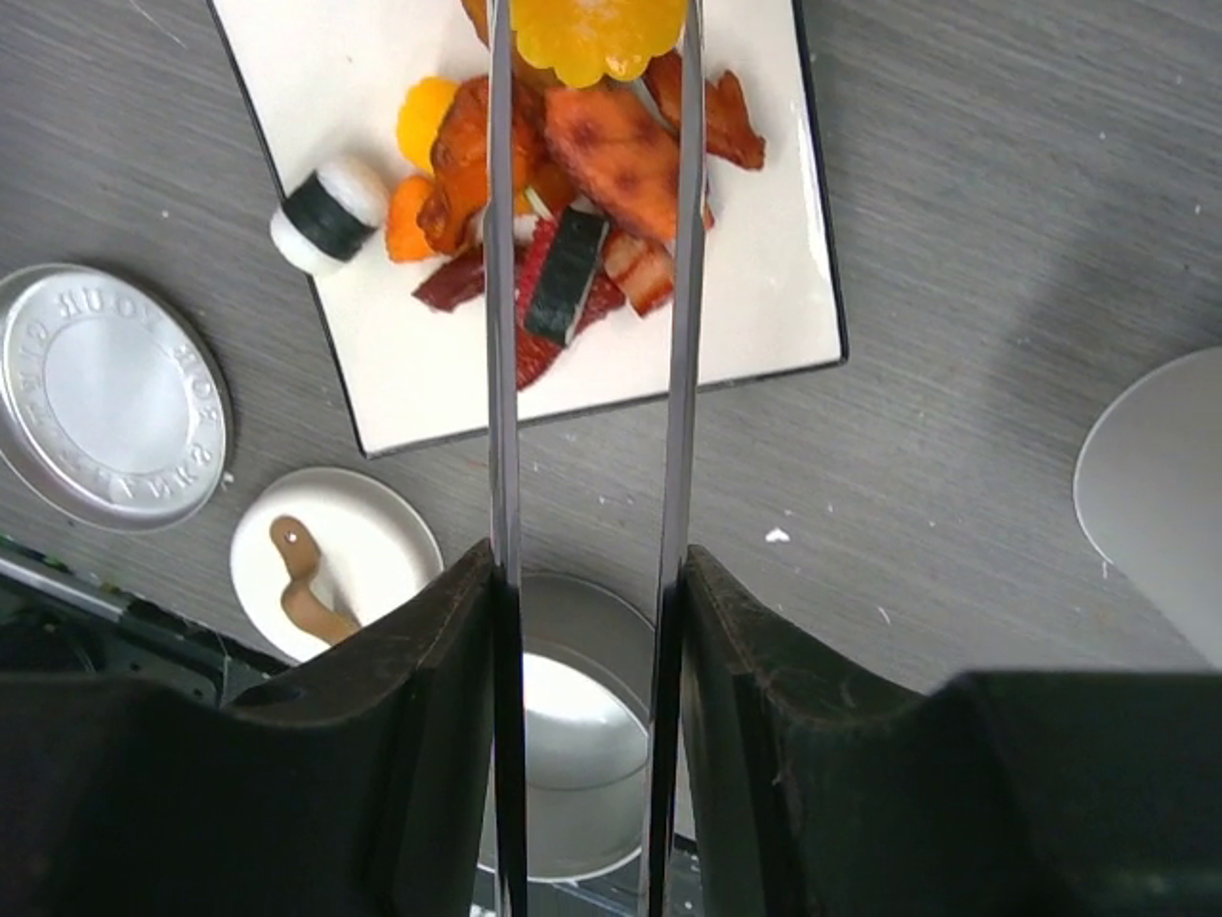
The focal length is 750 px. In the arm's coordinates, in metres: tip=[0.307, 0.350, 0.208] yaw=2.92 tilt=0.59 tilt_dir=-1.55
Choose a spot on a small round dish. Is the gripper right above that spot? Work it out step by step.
Small round dish: at (373, 526)
Spot straight below the gripper: (661, 384)
Offset right in the picture ≈ -0.136 m
Offset up in the picture ≈ -0.072 m
Picture right, in the arm's axes = (cos(yaw), sin(yaw)) = (cos(2.92), sin(2.92)) = (-0.976, 0.220)
Picture up, in the arm's axes = (-sin(yaw), cos(yaw)) = (-0.220, -0.976)
Move = offset right · picture right + offset up · picture up = -0.136 · (-0.976, 0.220) + (-0.072) · (-0.220, -0.976) = (0.149, 0.040) m
New position = tip + move = (0.307, 0.350) + (0.149, 0.040) = (0.456, 0.390) m
Length of the move = √(0.149² + 0.040²) = 0.154 m
Lined up (within 0.02 m)? 0.154 ≥ 0.02, so no
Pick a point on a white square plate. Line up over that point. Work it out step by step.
White square plate: at (764, 287)
Spot straight below the gripper: (661, 384)
Offset right in the picture ≈ 0.040 m
Offset up in the picture ≈ 0.041 m
Picture right, in the arm's axes = (cos(yaw), sin(yaw)) = (cos(2.92), sin(2.92)) = (-0.976, 0.220)
Picture up, in the arm's axes = (-sin(yaw), cos(yaw)) = (-0.220, -0.976)
Move = offset right · picture right + offset up · picture up = 0.040 · (-0.976, 0.220) + 0.041 · (-0.220, -0.976) = (-0.048, -0.031) m
New position = tip + move = (0.307, 0.350) + (-0.048, -0.031) = (0.259, 0.319) m
Length of the move = √((-0.048)² + (-0.031)²) = 0.057 m
Already lined up (within 0.02 m)? 0.057 ≥ 0.02, so no
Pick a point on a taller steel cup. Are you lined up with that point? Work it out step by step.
Taller steel cup: at (1156, 488)
Spot straight below the gripper: (661, 384)
Offset right in the picture ≈ 0.179 m
Offset up in the picture ≈ -0.024 m
Picture right, in the arm's axes = (cos(yaw), sin(yaw)) = (cos(2.92), sin(2.92)) = (-0.976, 0.220)
Picture up, in the arm's axes = (-sin(yaw), cos(yaw)) = (-0.220, -0.976)
Move = offset right · picture right + offset up · picture up = 0.179 · (-0.976, 0.220) + (-0.024) · (-0.220, -0.976) = (-0.169, 0.063) m
New position = tip + move = (0.307, 0.350) + (-0.169, 0.063) = (0.138, 0.413) m
Length of the move = √((-0.169)² + 0.063²) = 0.180 m
Lined up (within 0.02 m)? 0.180 ≥ 0.02, so no
